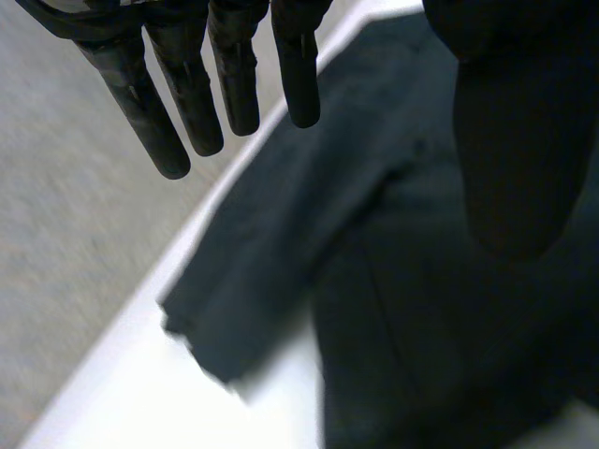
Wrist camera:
Prompt: Can you tell how far point (51,395) is from the camera? Roughly is fine.
Response: About 23 inches

Prompt: Point (144,235) closer than 15 inches to the lens? Yes or no?
Response: No

Prompt: Could you estimate how far point (152,237) is from the camera? Roughly is fine.
Response: About 25 inches

